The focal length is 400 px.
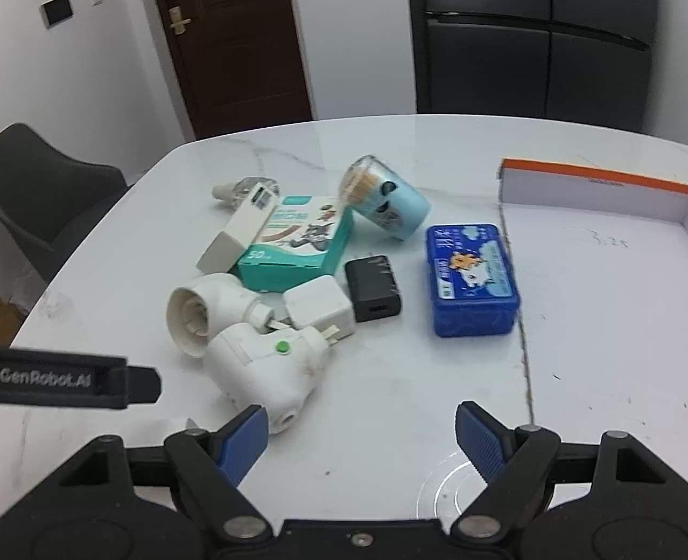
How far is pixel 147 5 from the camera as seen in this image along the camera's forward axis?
5.384 ft

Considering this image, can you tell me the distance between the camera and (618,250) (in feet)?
0.972

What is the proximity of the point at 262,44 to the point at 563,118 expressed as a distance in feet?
5.076

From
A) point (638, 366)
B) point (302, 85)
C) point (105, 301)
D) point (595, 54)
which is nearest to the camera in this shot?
point (638, 366)

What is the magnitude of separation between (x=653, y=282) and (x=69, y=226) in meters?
1.437

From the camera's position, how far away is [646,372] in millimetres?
209

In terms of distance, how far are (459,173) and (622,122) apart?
1.182 meters

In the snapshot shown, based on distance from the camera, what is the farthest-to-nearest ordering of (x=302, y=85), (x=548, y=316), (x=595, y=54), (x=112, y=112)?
1. (x=302, y=85)
2. (x=112, y=112)
3. (x=595, y=54)
4. (x=548, y=316)

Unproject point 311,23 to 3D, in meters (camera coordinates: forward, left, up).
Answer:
(1.064, 0.109, 0.798)

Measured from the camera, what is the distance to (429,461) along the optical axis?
19.9 centimetres

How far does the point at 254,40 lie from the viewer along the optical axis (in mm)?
1852

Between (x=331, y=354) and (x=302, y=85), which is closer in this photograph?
(x=331, y=354)

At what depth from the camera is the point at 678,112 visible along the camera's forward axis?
0.888 meters

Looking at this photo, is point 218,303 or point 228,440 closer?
point 228,440

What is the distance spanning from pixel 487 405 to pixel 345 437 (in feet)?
0.282

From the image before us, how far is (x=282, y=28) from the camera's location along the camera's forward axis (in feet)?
5.882

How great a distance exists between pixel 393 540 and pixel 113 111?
2193mm

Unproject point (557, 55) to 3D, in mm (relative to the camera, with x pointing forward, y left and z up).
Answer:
(1008, -662, 735)

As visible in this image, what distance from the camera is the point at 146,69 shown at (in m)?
1.850

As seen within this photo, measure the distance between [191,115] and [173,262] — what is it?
2.242m

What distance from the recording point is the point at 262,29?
5.912 ft

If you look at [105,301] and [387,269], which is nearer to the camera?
[387,269]

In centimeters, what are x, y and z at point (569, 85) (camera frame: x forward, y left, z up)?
(106.6, -72.6, 66.2)
